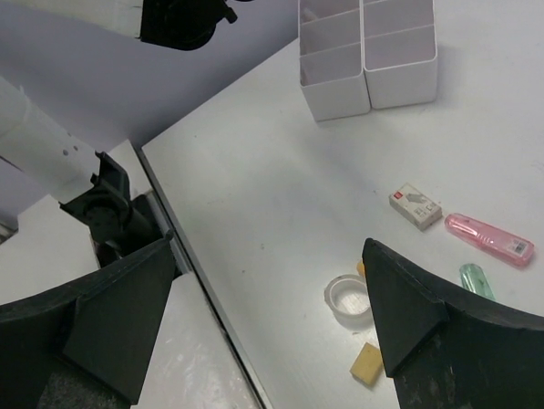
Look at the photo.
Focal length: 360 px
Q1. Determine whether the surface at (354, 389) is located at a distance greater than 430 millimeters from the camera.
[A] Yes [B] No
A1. [B] No

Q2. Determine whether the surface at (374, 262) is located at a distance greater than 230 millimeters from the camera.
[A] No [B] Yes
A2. [A] No

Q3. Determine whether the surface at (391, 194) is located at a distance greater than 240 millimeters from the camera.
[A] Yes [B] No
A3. [A] Yes

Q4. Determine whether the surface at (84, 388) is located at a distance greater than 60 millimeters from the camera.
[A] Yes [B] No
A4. [A] Yes

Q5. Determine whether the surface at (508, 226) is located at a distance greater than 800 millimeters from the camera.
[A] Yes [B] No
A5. [B] No

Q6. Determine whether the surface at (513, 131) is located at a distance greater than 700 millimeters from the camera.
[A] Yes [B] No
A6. [B] No

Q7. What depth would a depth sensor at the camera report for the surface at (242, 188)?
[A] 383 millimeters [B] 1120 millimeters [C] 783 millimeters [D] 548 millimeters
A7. [D] 548 millimeters

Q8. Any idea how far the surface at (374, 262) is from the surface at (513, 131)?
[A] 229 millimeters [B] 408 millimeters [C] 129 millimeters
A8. [B] 408 millimeters

